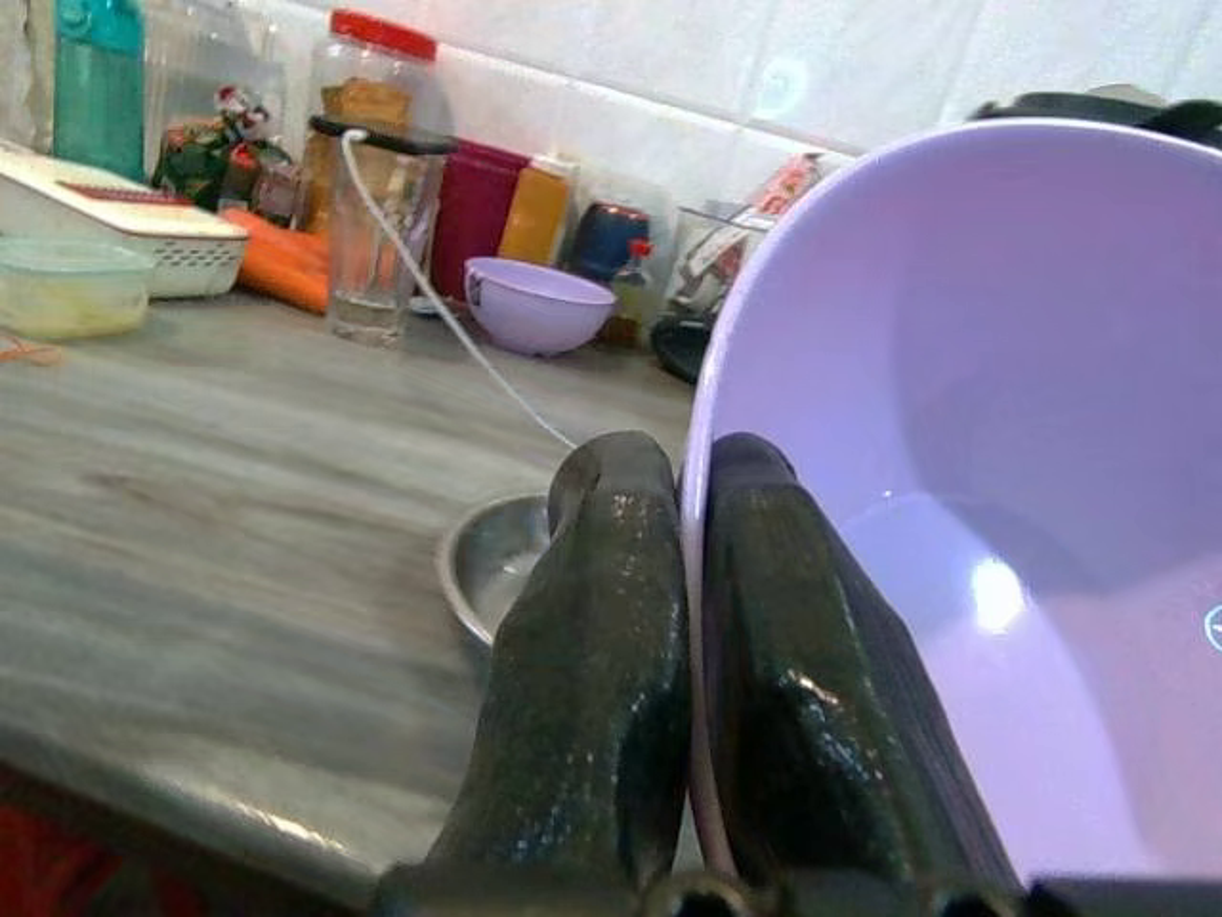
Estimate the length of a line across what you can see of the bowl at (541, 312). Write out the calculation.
Physical span ≈ 12.1 cm
Endpoints: (467, 295), (601, 326)
Span in pixels = √((601 − 467)² + (326 − 295)²) = 138 px
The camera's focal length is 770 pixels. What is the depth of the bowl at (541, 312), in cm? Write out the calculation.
Distance from the camera = focal length × physical span ÷ span in pixels = 770 × 12.1 ÷ 138 = 67.5 cm
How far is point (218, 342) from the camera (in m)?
0.522
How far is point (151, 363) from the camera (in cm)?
46.0
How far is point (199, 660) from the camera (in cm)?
24.5
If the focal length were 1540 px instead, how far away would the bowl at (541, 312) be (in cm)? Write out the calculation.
Distance from the camera = focal length × physical span ÷ span in pixels = 1540 × 12.1 ÷ 138 = 135.0 cm
